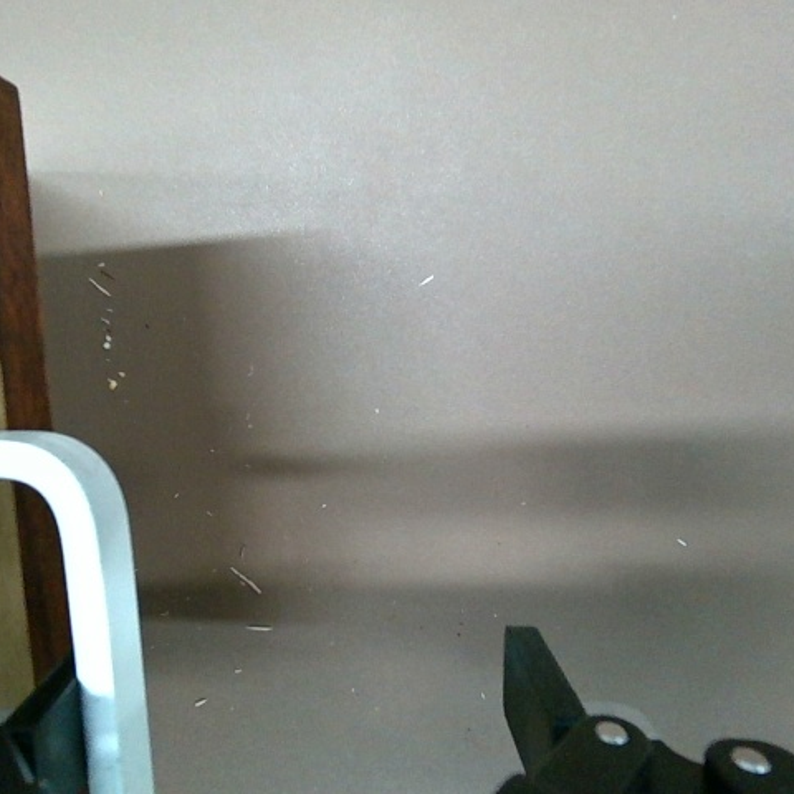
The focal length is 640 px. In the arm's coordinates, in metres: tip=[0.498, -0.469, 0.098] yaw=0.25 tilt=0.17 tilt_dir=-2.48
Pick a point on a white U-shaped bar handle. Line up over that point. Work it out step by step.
White U-shaped bar handle: pixel (53, 463)
Where the gripper would land: (374, 513)
Gap right in the picture ≈ -0.040 m
Gap up in the picture ≈ 0.058 m
Picture right, in the arm's axes = (cos(yaw), sin(yaw)) = (cos(0.25), sin(0.25)) = (0.969, 0.247)
Picture up, in the arm's axes = (-sin(yaw), cos(yaw)) = (-0.247, 0.969)
Move = gap right * picture right + gap up * picture up = -0.040 * (0.969, 0.247) + 0.058 * (-0.247, 0.969) = (-0.053, 0.046) m
Target = tip + move = (0.498, -0.469) + (-0.053, 0.046) = (0.445, -0.423) m
Length of the move = sqrt((-0.053)^2 + 0.046^2) = 0.070 m
Lined up before moving (within 0.02 m)? 0.070 >= 0.02, so no
